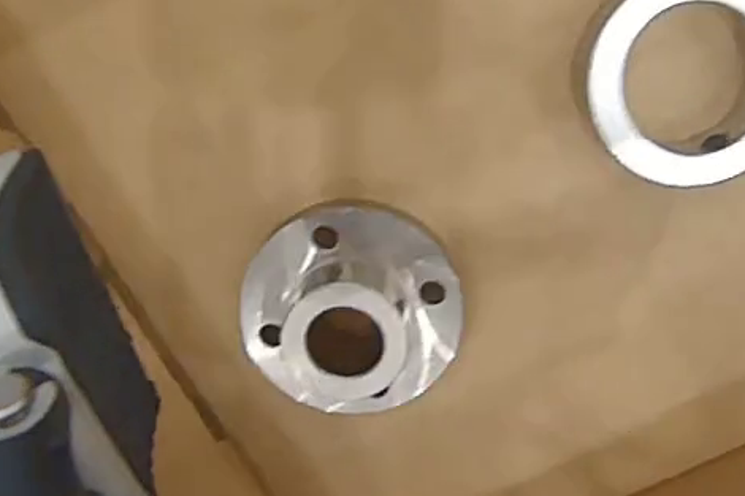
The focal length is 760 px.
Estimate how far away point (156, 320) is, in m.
0.20
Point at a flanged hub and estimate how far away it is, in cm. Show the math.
Location: (349, 328)
Endpoints: (241, 309), (462, 309)
Apparent size = 462 - 241 = 221 px
Real size ≈ 5.5 cm
Depth = focal length × real size / apparent size = 760 × 5.5 / 221 = 18.9 cm
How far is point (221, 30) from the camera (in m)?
0.18
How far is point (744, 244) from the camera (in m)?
0.20
